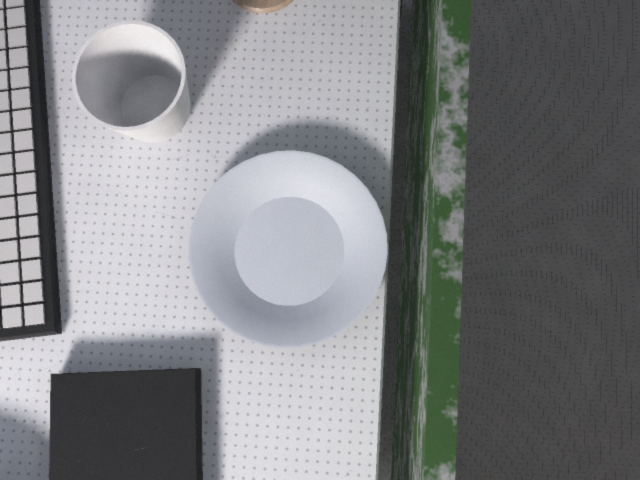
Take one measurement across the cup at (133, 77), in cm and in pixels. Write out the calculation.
Real size ≈ 9.3 cm
Edges: (77, 56), (189, 98)
Size in pixels = sqrt((189 - 77)^2 + (98 - 56)^2) = 120 px
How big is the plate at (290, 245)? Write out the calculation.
Real size ≈ 16.5 cm
Edges: (217, 320), (357, 179)
Size in pixels = sqrt((357 - 217)^2 + (320 - 179)^2) = 199 px
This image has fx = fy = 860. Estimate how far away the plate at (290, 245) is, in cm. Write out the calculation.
Depth = focal length * real size / size in pixels = 860 * 16.5 / 199 = 71.3 cm
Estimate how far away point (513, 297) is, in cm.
139.9
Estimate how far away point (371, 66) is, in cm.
75.5
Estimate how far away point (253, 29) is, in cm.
76.7
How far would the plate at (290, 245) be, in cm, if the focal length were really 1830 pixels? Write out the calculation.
Depth = focal length * real size / size in pixels = 1830 * 16.5 / 199 = 151.7 cm
